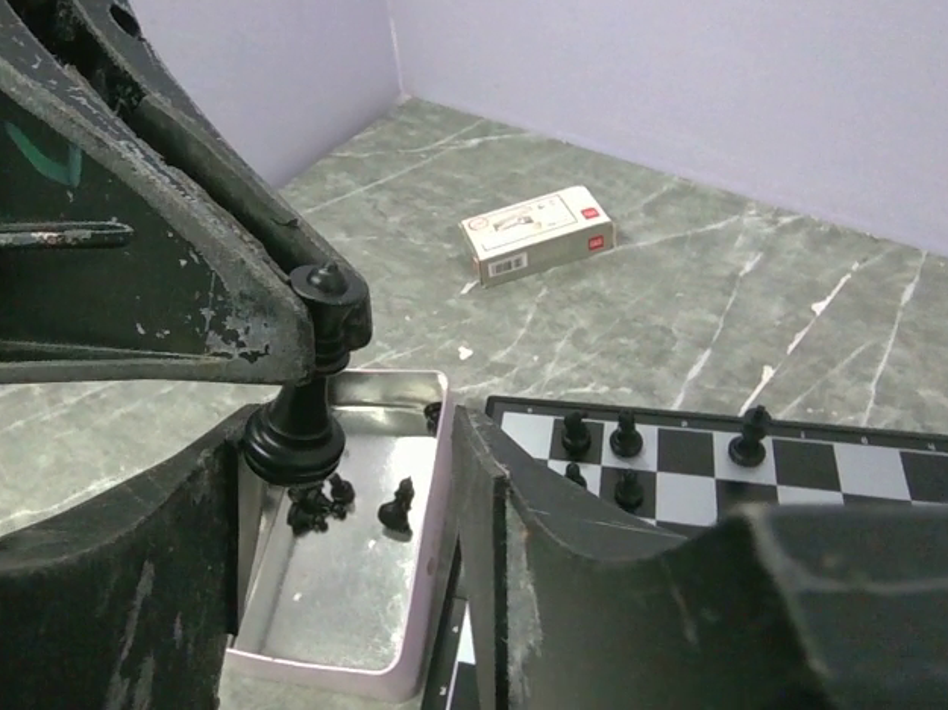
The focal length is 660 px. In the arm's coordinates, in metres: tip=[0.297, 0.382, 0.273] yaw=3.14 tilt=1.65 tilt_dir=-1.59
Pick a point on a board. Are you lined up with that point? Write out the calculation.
Board: pixel (830, 466)
Where the gripper would land if lowered straight down: (359, 425)
Error right in the picture ≈ 0.212 m
Error up in the picture ≈ 0.118 m (measured parallel to the ground, though from here the point appears below the landing spot)
Picture right, in the arm's axes = (cos(yaw), sin(yaw)) = (cos(3.14), sin(3.14)) = (-1.000, 0.002)
Picture up, in the arm's axes = (-sin(yaw), cos(yaw)) = (-0.002, -1.000)
Move = error right * picture right + error up * picture up = 0.212 * (-1.000, 0.002) + 0.118 * (-0.002, -1.000) = (-0.212, -0.118) m
Goal = tip + move = (0.297, 0.382) + (-0.212, -0.118) = (0.085, 0.264) m
Length of the move = sqrt((-0.212)^2 + (-0.118)^2) = 0.243 m
Lined up (within 0.02 m)? 0.243 >= 0.02, so no
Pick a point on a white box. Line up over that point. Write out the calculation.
White box: pixel (549, 231)
Where the gripper would land if lowered straight down: (359, 425)
Error right in the picture ≈ 0.094 m
Error up in the picture ≈ 0.342 m
Picture right, in the arm's axes = (cos(yaw), sin(yaw)) = (cos(3.14), sin(3.14)) = (-1.000, 0.002)
Picture up, in the arm's axes = (-sin(yaw), cos(yaw)) = (-0.002, -1.000)
Move = error right * picture right + error up * picture up = 0.094 * (-1.000, 0.002) + 0.342 * (-0.002, -1.000) = (-0.095, -0.342) m
Goal = tip + move = (0.297, 0.382) + (-0.095, -0.342) = (0.202, 0.040) m
Length of the move = sqrt((-0.095)^2 + (-0.342)^2) = 0.355 m
Lined up before moving (within 0.02 m)? 0.355 >= 0.02, so no
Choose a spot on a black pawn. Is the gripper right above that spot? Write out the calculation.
Black pawn: pixel (745, 451)
Where the gripper would land if lowered straight down: (359, 425)
Error right in the picture ≈ 0.169 m
Error up in the picture ≈ 0.130 m (measured parallel to the ground, though from here the point appears below the landing spot)
Picture right, in the arm's axes = (cos(yaw), sin(yaw)) = (cos(3.14), sin(3.14)) = (-1.000, 0.002)
Picture up, in the arm's axes = (-sin(yaw), cos(yaw)) = (-0.002, -1.000)
Move = error right * picture right + error up * picture up = 0.169 * (-1.000, 0.002) + 0.130 * (-0.002, -1.000) = (-0.169, -0.130) m
Goal = tip + move = (0.297, 0.382) + (-0.169, -0.130) = (0.128, 0.252) m
Length of the move = sqrt((-0.169)^2 + (-0.130)^2) = 0.213 m
Lined up (within 0.02 m)? 0.213 >= 0.02, so no
